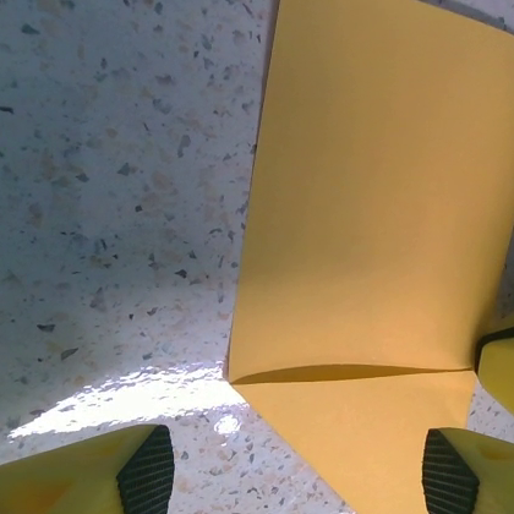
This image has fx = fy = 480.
Along the tool axis, the folded orange-yellow paper sheet seen at x=389, y=201 sits beyond the tool tip by 0.066 metres.
In the left-right direction, the folded orange-yellow paper sheet seen at x=389, y=201 is displaced from the claw by 0.026 metres right.
The gripper's vertical error to the folded orange-yellow paper sheet seen at x=389, y=201, expressed in its own frame, is 0.029 metres up.
